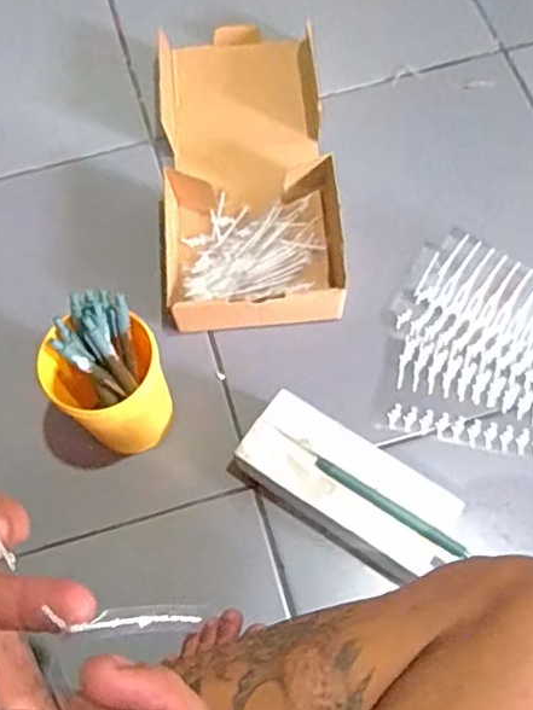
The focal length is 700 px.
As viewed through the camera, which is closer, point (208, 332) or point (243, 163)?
point (208, 332)

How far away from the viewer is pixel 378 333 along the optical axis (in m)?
0.665

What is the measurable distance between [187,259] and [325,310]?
0.151m

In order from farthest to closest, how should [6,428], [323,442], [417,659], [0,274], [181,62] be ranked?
[181,62], [0,274], [6,428], [323,442], [417,659]

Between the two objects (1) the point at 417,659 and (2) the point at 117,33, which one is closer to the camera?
(1) the point at 417,659

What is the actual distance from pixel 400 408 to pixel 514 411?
0.330ft

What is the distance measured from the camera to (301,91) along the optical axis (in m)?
0.774

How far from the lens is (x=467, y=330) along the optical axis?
65.7 centimetres

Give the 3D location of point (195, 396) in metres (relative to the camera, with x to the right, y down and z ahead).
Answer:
(-0.065, 0.039, 0.641)

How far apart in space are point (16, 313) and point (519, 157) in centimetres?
52.6

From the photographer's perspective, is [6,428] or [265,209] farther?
[265,209]

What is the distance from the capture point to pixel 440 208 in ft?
2.360

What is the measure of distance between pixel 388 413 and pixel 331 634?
24.6 cm

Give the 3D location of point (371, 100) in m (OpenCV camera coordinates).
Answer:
(0.114, -0.273, 0.784)

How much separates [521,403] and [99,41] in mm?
628

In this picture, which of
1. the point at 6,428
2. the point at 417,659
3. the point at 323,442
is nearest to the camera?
the point at 417,659

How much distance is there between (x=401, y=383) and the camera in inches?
25.24

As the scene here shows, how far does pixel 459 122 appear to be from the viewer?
75.5cm

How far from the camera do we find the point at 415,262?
0.692 m

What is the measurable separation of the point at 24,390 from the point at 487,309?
44.0 cm

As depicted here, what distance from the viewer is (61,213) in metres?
0.740

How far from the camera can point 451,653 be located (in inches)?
15.10

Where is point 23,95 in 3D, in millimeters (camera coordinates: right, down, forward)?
(-279, -296, 845)
